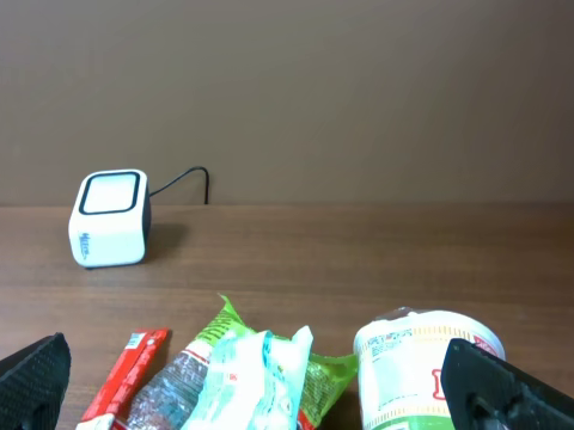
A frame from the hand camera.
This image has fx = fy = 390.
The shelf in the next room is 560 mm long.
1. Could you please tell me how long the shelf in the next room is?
560 mm
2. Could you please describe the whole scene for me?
Several colourful packets and a white tub-like container with green and red markings are gathered at the front of a brown wooden surface. Further back on the left is a white box-shaped device with a dark cable, in front of a plain greyish-brown wall. Black gripper fingers show at the lower left and right edges.
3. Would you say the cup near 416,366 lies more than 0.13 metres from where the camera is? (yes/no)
yes
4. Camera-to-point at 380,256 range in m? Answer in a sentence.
Measured from the camera, the point at 380,256 is 0.497 metres away.
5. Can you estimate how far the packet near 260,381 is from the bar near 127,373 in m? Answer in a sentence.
The real-world distance between the bar near 127,373 and the packet near 260,381 is approximately 0.122 metres.
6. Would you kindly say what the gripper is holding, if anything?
Nothing that can be seen.
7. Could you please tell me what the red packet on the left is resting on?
The red packet is resting on a brown wooden surface.
